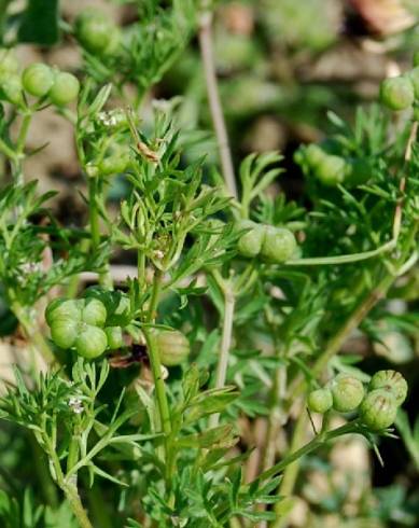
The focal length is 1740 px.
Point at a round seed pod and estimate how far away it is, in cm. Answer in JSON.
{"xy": [378, 410], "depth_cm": 17.0}
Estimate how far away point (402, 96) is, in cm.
19.4
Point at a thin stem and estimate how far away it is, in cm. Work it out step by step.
Location: (224, 345)
Endpoints: (214, 426), (231, 286)
Span in the image = sqrt((231 - 214)^2 + (426 - 286)^2) = 141 px
Actual span: about 1.6 cm
Depth = focal length * actual span / span in the image = 1740 * 1.6 / 141 = 19.7 cm
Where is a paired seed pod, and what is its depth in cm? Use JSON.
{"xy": [266, 241], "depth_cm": 19.0}
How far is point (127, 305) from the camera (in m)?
0.175
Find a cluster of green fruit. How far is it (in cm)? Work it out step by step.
Location: (106, 327)
Endpoints: (45, 311), (189, 347)
Span in the image = sqrt((189 - 45)^2 + (347 - 311)^2) = 148 px
Actual span: about 1.5 cm
Depth = focal length * actual span / span in the image = 1740 * 1.5 / 148 = 17.6 cm
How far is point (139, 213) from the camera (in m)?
0.170
